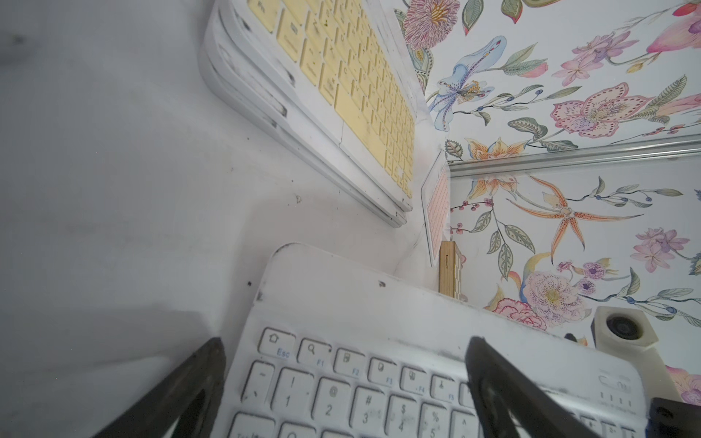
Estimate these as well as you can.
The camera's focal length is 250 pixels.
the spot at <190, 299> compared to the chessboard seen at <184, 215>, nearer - Not found.
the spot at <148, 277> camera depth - 81 mm.
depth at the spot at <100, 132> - 72 mm.
